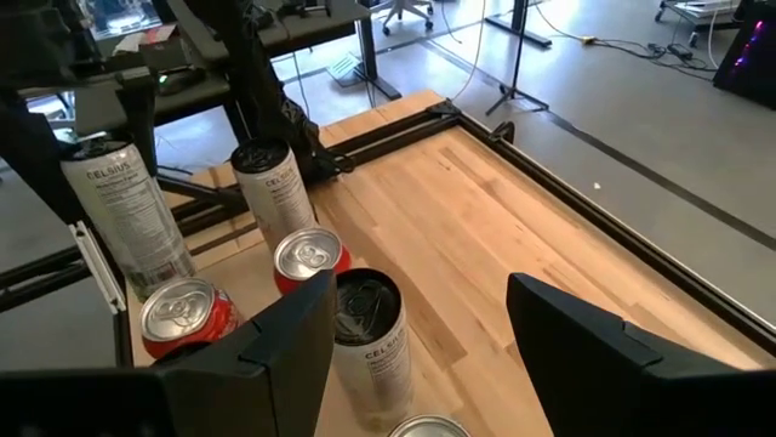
Across and up/down, how far is the black-topped can located at [363, 317] from where the TCP is pointing? left by 0.030 metres and down by 0.083 metres
remaining TCP advance to the black-topped can located at [363, 317]? 0.104 metres
